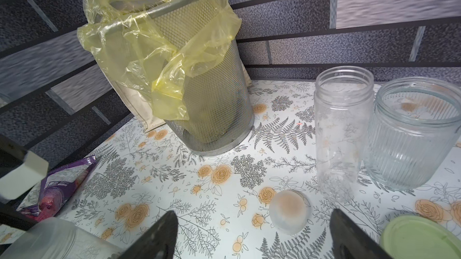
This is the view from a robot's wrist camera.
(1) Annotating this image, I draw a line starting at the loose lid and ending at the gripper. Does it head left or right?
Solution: Left.
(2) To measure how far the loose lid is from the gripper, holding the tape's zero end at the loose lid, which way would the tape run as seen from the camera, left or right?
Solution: Left.
